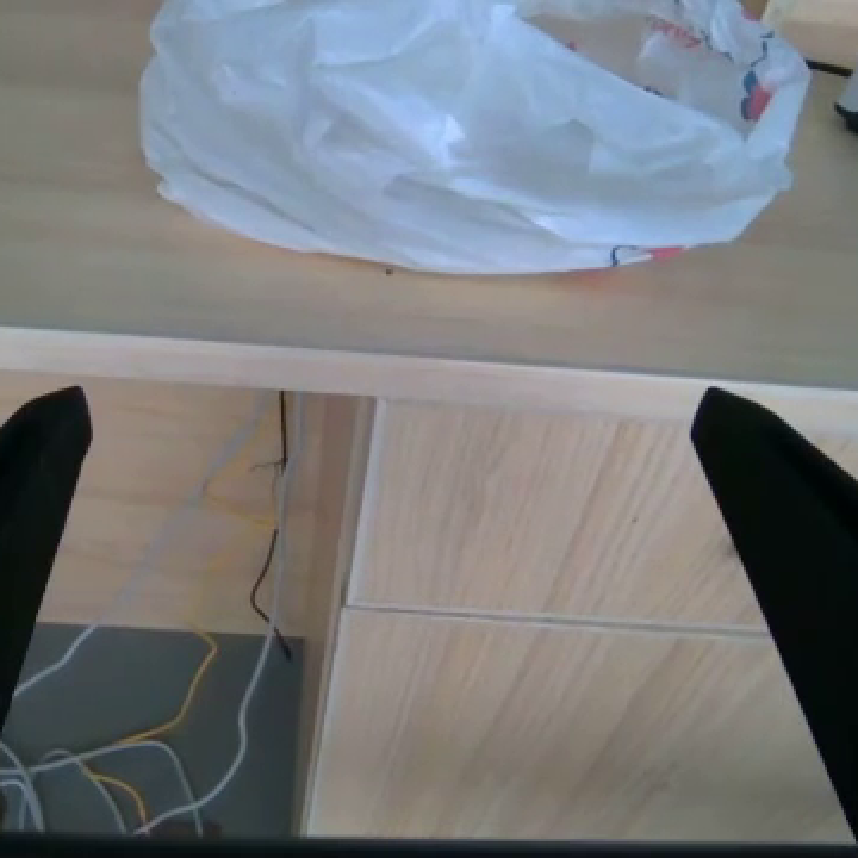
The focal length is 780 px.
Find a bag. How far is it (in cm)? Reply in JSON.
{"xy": [461, 120], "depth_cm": 22.7}
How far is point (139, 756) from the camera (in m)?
1.087
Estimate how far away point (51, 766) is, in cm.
107.4
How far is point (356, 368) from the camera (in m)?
0.271
